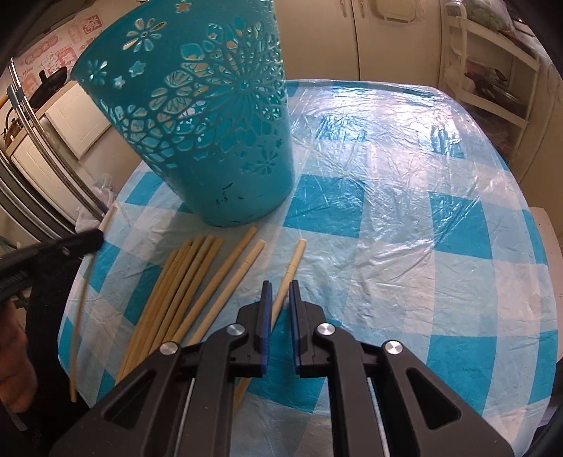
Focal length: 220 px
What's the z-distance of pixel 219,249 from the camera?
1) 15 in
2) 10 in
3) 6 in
3
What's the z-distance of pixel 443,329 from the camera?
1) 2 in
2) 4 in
2
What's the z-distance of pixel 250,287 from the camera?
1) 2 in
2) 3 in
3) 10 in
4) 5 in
4
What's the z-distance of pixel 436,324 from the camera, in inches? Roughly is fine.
4 in
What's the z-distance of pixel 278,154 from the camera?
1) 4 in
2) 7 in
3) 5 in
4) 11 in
3
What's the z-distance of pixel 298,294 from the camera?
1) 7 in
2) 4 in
2
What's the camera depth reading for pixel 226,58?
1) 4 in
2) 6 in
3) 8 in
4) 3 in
4
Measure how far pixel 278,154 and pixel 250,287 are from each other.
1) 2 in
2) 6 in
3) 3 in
3
